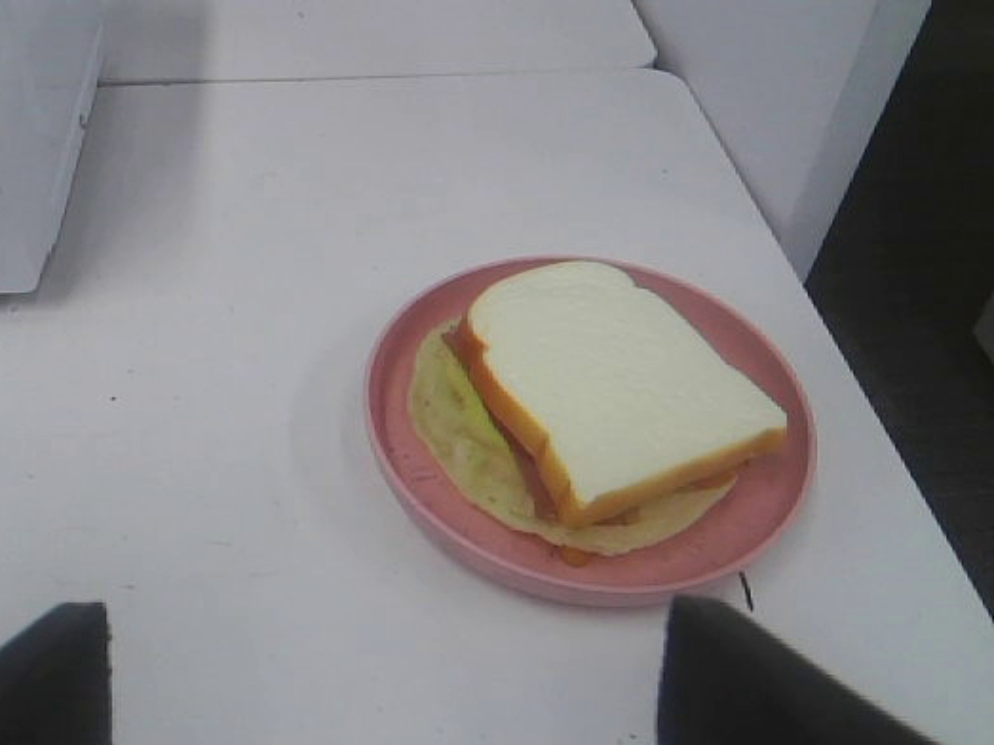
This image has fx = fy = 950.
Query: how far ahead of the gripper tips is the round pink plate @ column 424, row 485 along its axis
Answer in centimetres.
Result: Approximately 30.3 centimetres.
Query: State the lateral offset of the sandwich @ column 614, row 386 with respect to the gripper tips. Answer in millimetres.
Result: That's 106 millimetres right.
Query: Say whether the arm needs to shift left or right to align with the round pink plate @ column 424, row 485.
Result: Should be right.
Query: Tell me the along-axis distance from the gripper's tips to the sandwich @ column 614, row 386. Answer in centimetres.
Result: About 29.0 centimetres.
